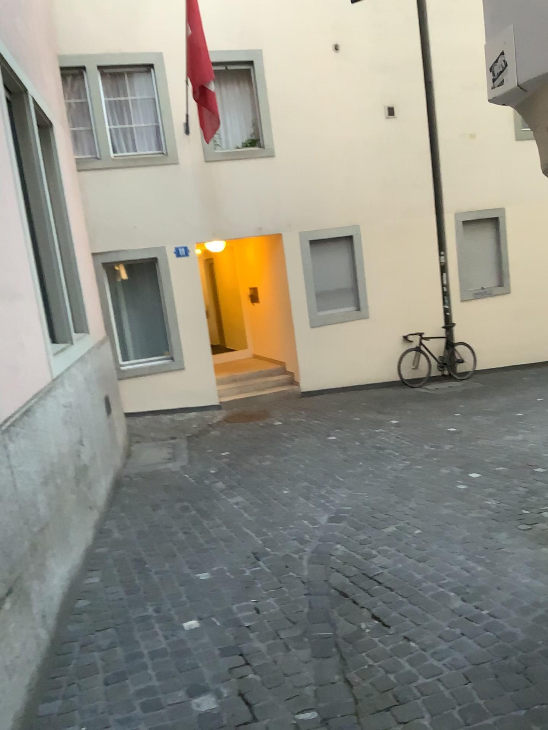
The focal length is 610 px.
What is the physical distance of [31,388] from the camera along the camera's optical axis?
11.2ft

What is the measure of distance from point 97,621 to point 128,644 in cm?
33

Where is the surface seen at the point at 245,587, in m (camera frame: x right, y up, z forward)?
(-0.15, -1.30, 3.43)

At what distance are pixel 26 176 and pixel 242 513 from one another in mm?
3188

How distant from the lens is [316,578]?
3.45m

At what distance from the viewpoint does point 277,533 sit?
166 inches

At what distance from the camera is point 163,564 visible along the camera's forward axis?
384cm

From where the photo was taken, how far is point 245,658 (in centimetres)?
274

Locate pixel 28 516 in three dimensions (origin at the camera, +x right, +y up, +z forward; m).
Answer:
(-1.19, -0.77, 2.97)

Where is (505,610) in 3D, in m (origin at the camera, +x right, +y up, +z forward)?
(1.07, -1.17, 2.81)

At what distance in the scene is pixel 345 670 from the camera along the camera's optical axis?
8.44 ft

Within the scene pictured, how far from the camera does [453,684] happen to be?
2.35 meters

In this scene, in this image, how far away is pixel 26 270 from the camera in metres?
3.77

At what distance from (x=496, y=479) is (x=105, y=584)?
3039 mm

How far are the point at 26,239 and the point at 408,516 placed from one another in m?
3.18

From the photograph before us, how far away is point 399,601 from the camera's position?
3053 mm
